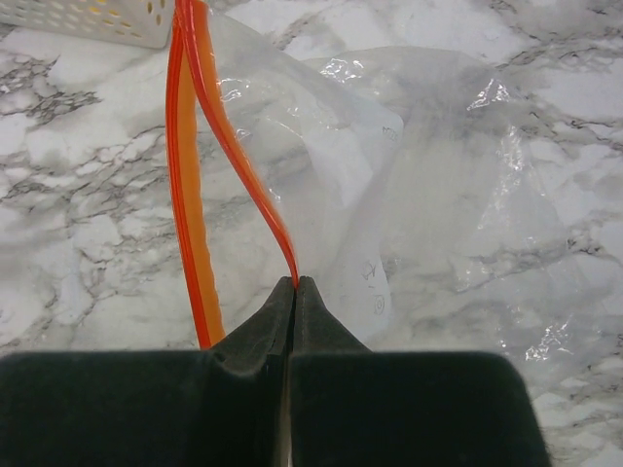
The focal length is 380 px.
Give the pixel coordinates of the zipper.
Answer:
(185, 195)

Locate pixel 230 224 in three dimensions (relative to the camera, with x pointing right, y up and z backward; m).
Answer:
(-0.070, 0.010, -0.321)

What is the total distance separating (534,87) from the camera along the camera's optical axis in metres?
0.308

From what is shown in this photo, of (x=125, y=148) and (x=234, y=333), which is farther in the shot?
(x=125, y=148)

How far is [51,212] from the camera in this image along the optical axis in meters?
0.333

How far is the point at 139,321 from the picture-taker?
32.3 centimetres

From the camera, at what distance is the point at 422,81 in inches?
12.37

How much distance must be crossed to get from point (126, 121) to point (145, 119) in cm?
1.8

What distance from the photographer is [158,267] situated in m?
0.324

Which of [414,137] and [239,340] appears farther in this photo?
[414,137]

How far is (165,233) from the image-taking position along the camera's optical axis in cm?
32.4

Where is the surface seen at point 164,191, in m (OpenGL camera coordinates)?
(-0.127, 0.038, -0.326)

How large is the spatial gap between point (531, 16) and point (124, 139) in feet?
1.174

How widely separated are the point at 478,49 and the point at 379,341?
25.4 cm

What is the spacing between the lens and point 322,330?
0.302 feet

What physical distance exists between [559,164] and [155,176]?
33.5 centimetres

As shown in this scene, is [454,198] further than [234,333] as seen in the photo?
Yes

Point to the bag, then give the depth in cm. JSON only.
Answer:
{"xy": [439, 185], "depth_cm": 31.0}

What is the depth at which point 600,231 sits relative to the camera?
0.299 metres
